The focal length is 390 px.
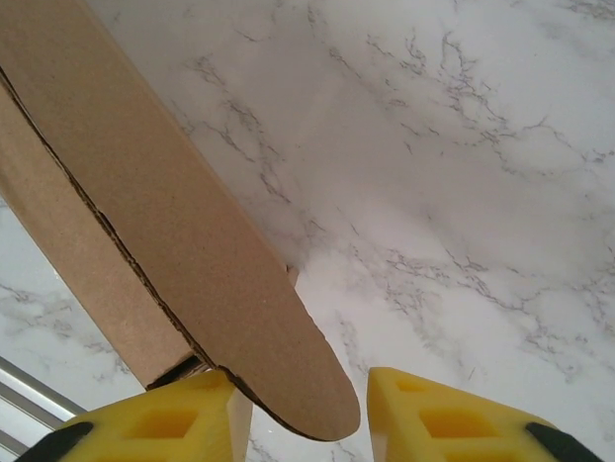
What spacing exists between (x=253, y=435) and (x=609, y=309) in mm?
271

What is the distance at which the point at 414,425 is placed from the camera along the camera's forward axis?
6.5 cm

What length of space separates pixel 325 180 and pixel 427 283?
10.4cm

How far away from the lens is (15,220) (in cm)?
28.6

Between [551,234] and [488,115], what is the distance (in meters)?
0.097

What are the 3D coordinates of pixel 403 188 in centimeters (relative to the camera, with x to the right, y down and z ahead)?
(6.9, -3.1, 28.0)

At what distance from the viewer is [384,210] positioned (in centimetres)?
28.0

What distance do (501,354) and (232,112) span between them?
0.261 metres

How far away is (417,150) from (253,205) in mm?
125

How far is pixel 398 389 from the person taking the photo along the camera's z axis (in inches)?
3.06

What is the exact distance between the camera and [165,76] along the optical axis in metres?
0.285

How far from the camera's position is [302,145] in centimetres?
28.2

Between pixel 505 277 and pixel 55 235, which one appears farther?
pixel 505 277

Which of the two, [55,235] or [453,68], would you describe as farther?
[453,68]

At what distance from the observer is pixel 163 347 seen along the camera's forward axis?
0.124 m

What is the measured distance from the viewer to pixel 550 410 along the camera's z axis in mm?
275

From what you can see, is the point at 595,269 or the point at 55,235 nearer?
the point at 55,235

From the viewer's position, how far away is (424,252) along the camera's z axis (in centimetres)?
27.9

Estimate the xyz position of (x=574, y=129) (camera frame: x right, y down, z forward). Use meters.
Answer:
(0.193, -0.073, 0.278)

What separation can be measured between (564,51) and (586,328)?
0.200 metres

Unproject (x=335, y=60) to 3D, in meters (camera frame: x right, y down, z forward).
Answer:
(0.020, -0.124, 0.283)
